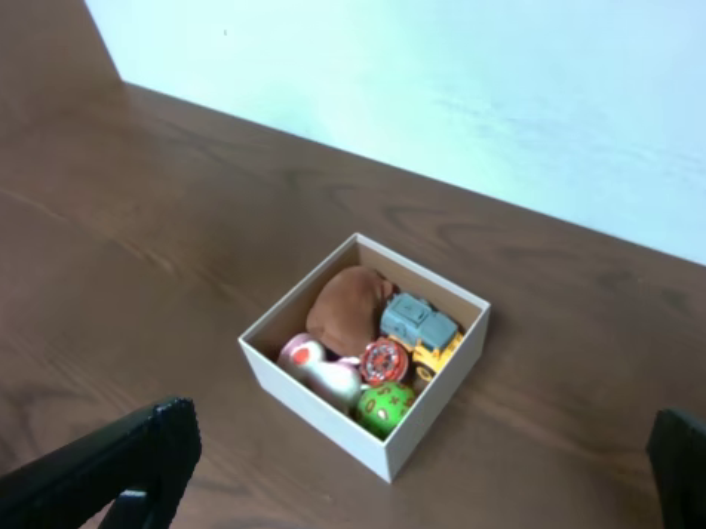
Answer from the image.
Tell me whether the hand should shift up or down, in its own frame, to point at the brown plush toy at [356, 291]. down
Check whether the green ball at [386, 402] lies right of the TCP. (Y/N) N
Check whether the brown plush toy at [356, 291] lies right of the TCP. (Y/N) N
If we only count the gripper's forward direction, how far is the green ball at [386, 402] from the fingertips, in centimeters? 30.1 centimeters
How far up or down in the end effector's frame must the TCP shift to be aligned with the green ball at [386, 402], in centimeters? 24.7 centimeters down
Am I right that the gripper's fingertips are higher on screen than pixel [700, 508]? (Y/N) Y
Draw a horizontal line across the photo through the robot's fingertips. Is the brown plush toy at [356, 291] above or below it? above
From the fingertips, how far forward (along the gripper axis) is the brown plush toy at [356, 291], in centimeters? 40.6 centimeters
